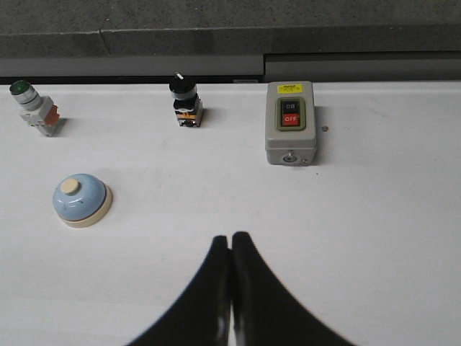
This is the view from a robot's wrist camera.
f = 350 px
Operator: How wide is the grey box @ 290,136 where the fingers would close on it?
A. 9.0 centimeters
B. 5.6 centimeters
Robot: B
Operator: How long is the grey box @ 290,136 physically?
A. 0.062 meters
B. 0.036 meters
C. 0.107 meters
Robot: C
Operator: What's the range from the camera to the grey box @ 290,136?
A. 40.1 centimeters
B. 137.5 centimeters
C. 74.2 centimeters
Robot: A
